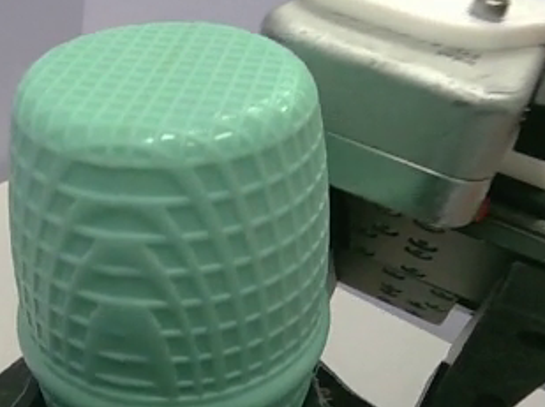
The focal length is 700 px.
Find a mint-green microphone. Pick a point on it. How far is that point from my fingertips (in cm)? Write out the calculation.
Where the fingertips would meet: at (181, 346), depth ≈ 14.9 cm
Mint-green microphone: at (170, 189), depth ≈ 7.0 cm
Ahead = object depth - fingertip depth = 7.0 - 14.9 = -7.9 cm
Right of the fingertips ≈ 0.2 cm
Down from the fingertips ≈ -2.5 cm
Straight-line distance = √(ahead² + right² + down²) = √((-7.9)² + 0.2² + (-2.5)²) = 8.3 cm
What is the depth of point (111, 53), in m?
0.086
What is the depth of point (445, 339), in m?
0.799
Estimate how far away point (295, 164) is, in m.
0.077
